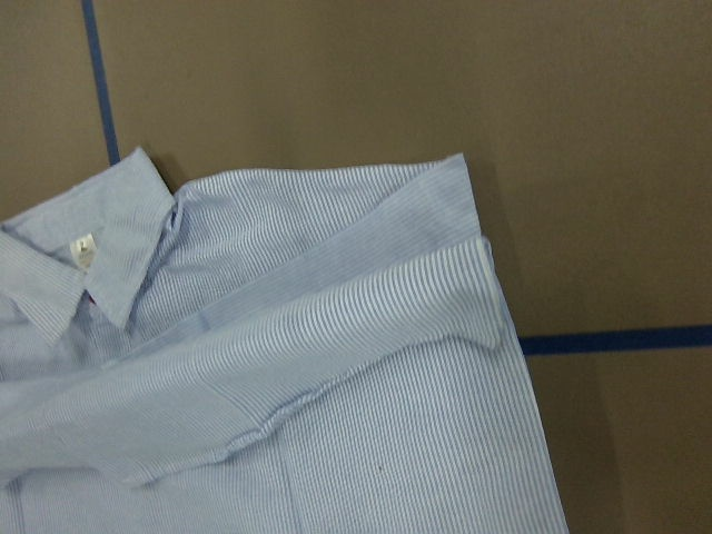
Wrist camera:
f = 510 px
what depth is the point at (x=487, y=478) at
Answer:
10.3 in.
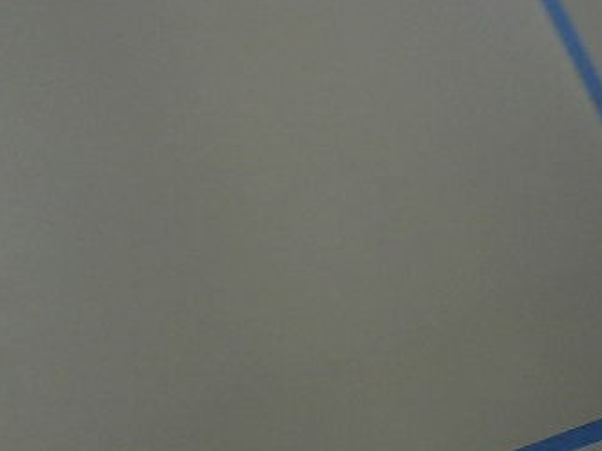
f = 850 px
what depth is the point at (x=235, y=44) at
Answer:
19.6 in.
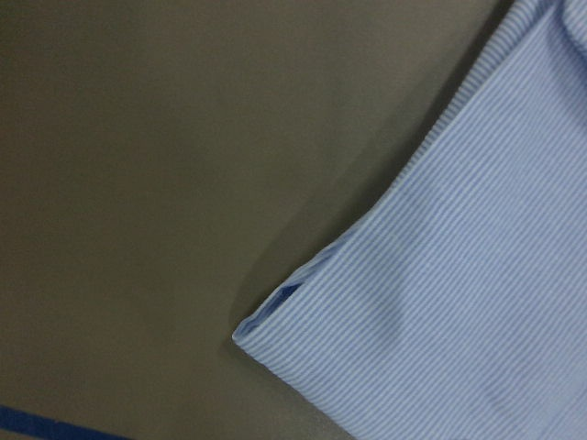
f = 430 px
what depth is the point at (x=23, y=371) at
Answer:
7.2 in.
